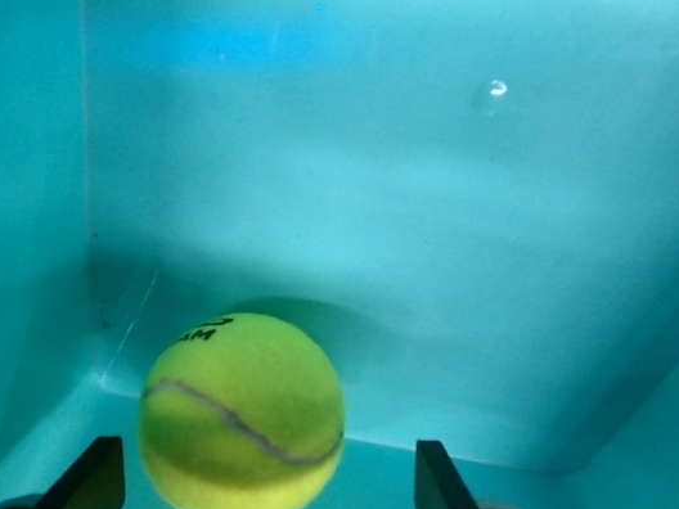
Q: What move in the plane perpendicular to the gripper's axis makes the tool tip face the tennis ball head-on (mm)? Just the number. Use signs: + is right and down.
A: -7, -22
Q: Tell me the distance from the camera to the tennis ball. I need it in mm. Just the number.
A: 137
